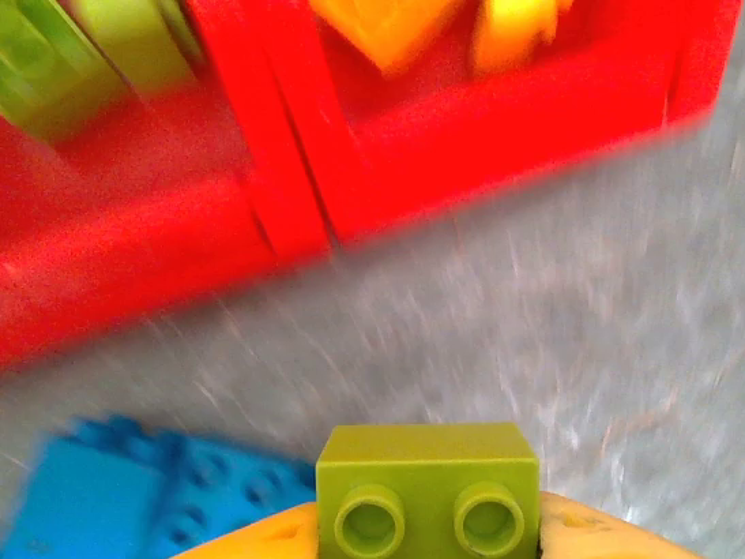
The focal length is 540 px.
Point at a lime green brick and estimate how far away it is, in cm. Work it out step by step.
Pixel: (428, 507)
Edge pixels: (320, 539), (537, 539)
Apparent span = 537 - 320 = 217 px
Real span ≈ 3.0 cm
Depth = focal length * real span / apparent span = 540 * 3.0 / 217 = 7.5 cm
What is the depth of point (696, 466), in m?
0.183
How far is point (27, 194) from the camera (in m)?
0.167
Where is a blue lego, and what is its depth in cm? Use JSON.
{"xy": [119, 498], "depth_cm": 13.7}
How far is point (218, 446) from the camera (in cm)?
15.6
